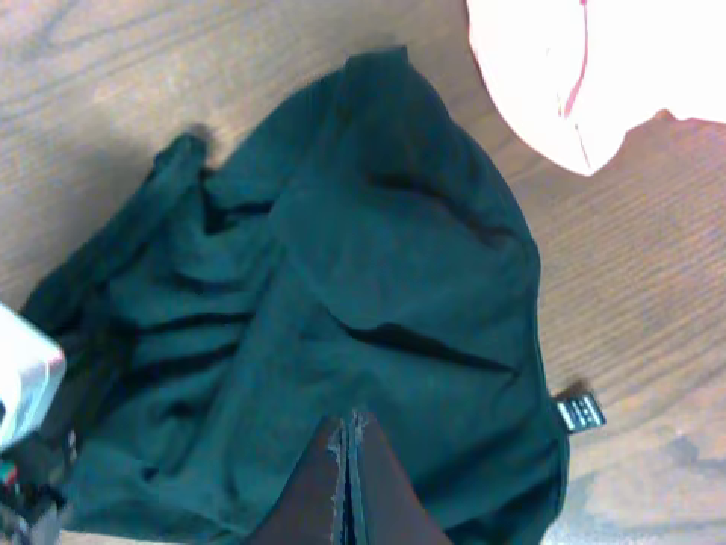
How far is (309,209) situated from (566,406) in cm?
19.8

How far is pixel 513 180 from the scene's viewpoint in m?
0.32

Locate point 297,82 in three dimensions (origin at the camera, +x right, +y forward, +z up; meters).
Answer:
(-0.046, 0.338, 0.132)

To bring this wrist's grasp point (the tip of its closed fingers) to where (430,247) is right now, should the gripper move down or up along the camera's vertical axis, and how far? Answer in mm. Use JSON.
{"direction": "up", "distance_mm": 50}

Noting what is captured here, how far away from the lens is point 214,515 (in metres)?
0.30

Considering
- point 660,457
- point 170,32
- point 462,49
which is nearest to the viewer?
point 660,457

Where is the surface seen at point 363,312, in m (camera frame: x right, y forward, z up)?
(0.000, 0.306, -0.025)

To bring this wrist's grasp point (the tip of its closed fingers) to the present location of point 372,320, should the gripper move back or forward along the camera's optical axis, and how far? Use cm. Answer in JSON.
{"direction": "forward", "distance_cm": 21.1}

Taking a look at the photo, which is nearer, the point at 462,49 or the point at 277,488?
the point at 277,488

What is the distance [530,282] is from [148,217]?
0.25 m

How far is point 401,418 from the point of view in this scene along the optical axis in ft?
0.99

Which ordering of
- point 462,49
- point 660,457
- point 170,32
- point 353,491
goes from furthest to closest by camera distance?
point 170,32, point 462,49, point 660,457, point 353,491

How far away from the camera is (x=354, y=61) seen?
322mm

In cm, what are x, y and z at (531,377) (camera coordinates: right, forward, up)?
(10.2, 29.9, -6.3)

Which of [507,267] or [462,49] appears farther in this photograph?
[462,49]

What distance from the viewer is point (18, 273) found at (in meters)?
0.34

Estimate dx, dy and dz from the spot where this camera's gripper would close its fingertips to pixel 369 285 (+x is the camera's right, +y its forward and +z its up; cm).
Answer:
(0.7, 21.0, 2.6)

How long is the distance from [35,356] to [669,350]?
0.33 meters

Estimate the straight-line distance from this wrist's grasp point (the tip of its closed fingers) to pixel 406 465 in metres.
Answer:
0.22

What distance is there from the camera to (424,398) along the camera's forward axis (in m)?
0.30

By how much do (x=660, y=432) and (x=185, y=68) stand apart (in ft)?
1.28

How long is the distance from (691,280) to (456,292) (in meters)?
0.14

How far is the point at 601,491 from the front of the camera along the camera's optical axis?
0.965 ft

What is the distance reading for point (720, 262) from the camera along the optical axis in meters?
0.30

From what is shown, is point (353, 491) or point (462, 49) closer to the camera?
point (353, 491)

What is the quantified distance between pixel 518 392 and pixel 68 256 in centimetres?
31.6

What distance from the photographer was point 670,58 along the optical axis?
0.976 ft
